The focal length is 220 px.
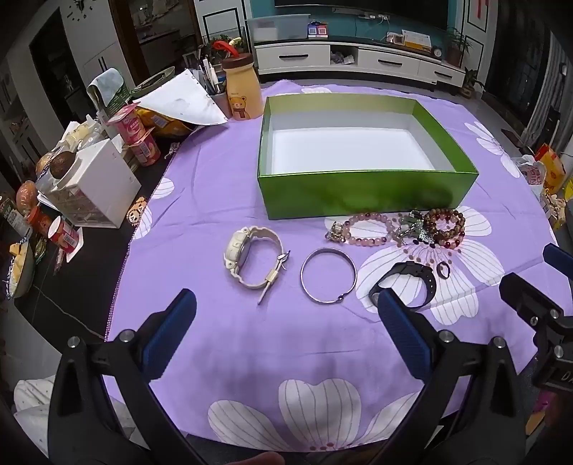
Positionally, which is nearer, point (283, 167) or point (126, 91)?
point (283, 167)

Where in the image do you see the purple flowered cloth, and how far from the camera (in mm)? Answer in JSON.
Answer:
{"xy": [215, 200], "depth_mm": 295}

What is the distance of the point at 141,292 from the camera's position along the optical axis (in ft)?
0.738

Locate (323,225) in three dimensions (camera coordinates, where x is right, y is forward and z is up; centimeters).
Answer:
(4.3, 25.8, 0.2)

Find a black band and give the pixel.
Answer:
(412,283)

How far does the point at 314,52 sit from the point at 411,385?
1971mm

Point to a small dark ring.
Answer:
(444, 269)

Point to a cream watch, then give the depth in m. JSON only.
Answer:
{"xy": [251, 259], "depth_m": 0.241}

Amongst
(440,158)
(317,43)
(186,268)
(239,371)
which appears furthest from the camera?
(317,43)

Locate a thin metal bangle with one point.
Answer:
(328,275)

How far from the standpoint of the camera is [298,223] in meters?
0.263

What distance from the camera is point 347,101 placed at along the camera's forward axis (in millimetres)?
323

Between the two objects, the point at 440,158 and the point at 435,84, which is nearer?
the point at 440,158

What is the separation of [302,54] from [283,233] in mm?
1788

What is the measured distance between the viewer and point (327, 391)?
0.159 metres

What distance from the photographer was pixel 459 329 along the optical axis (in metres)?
0.167

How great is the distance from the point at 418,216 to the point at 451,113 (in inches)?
17.63

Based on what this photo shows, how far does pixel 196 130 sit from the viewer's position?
0.401m

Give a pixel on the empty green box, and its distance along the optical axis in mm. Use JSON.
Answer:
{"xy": [365, 197], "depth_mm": 234}

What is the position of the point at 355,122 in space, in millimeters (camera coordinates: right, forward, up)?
(127, 358, 191)

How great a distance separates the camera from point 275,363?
17.8 centimetres

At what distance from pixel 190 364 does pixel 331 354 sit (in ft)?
0.467

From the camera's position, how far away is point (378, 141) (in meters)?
0.342
